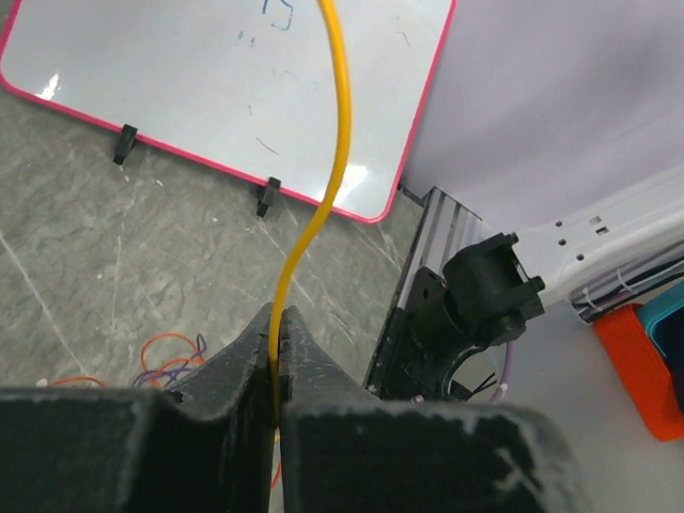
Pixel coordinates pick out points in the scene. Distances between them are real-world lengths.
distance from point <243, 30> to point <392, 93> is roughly 176 millimeters
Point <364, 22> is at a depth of 511 millimeters.
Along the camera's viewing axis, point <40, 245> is 354 millimeters out.
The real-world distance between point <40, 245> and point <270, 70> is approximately 284 millimeters.
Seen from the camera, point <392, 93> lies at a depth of 527 millimeters.
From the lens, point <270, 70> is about 481 millimeters away.
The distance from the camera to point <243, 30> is 469 millimeters.
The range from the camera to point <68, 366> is 316 millimeters.
